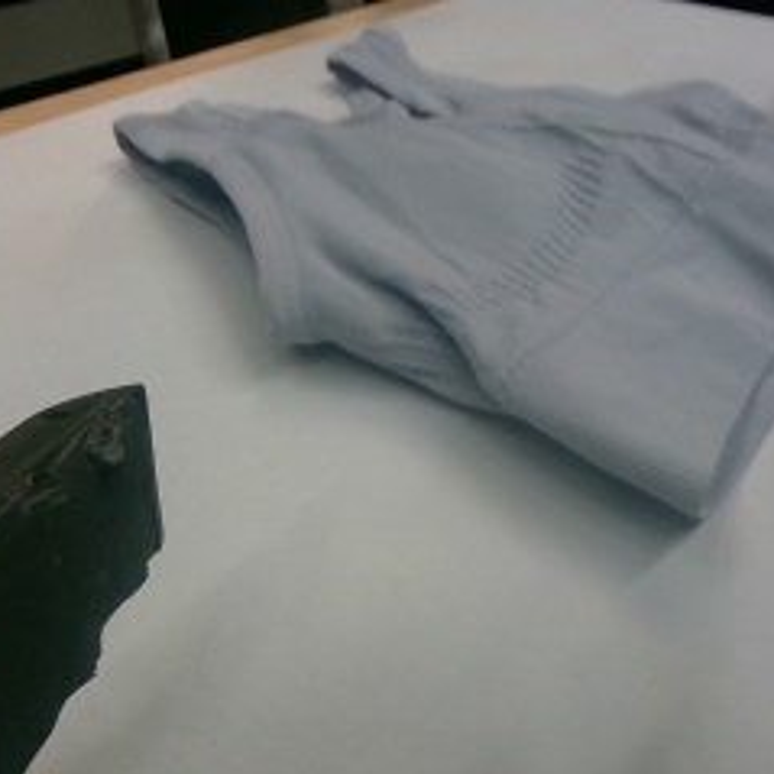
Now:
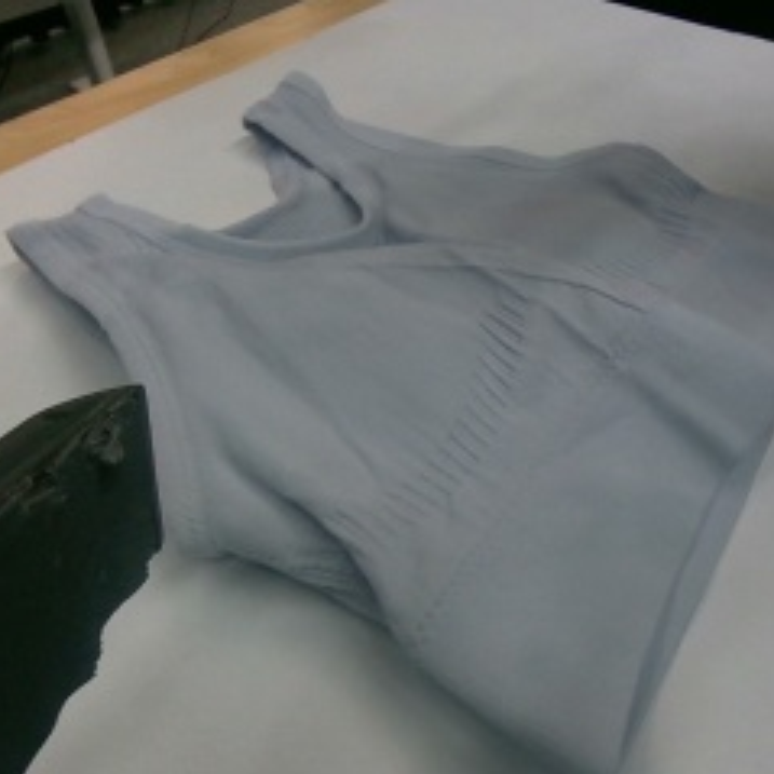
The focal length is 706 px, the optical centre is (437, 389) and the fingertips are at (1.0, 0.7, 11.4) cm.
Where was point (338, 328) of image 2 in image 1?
[426, 165]
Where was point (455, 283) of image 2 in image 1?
[535, 140]
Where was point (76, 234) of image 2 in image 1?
[178, 122]
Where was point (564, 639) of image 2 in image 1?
[650, 402]
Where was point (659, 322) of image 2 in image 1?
[733, 170]
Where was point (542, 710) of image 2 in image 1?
[632, 438]
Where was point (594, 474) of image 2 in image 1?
[672, 294]
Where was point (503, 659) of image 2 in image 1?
[592, 401]
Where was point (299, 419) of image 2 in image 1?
[389, 229]
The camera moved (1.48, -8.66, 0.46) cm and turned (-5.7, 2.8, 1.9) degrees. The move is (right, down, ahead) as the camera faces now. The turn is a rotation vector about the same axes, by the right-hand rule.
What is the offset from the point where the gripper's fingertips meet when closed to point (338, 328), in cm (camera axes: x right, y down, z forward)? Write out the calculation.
In image 1: (426, 165)
Lens distortion: small
Corrected for the turn = (426, 165) rotated by (5.7, -2.8, -1.9) degrees = (381, 85)
Disparity in y = 85 - 328 = -243 px
Pixels from centre = 85 - 389 = -304 px
Depth = (focal length * move down - pixels from centre * move ahead) / disparity = (706 * (-8.66) - (-304) * 0.46) / (-243) = (-6113.96 - (-139.84)) / (-243) = -5974.12 / (-243) = 24.6 cm
Right of the camera = (x - centre x) * depth / focal length = (338 - 437) * 24.6 / 706 = -3.4 cm
Down from the camera = (y - centre y) * depth / focal length = (328 - 389) * 24.6 / 706 = -2.1 cm
From the fingertips = (right, down, depth) - fingertips = (-3.4, -2.1, 24.6) - (1.0, 0.7, 11.4) = (-4.4, -2.8, 13.2) cm
Between the fingers? no
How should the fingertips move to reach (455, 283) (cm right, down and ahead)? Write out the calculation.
In image 1: (535, 140)
Lens distortion: small
Corrected for the turn = (535, 140) rotated by (5.7, -2.8, -1.9) degrees = (494, 57)
Disparity in y = 57 - 283 = -226 px
Pixels from centre = 57 - 389 = -332 px
Depth = (focal length * move down - pixels from centre * move ahead) / disparity = (706 * (-8.66) - (-332) * 0.46) / (-226) = (-6113.96 - (-152.72)) / (-226) = -5961.24 / (-226) = 26.4 cm
Right of the camera = (x - centre x) * depth / focal length = (455 - 437) * 26.4 / 706 = 0.7 cm
Down from the camera = (y - centre y) * depth / focal length = (283 - 389) * 26.4 / 706 = -4.0 cm
From the fingertips = (right, down, depth) - fingertips = (0.7, -4.0, 26.4) - (1.0, 0.7, 11.4) = (-0.3, -4.7, 15.0) cm
Between the fingers? no
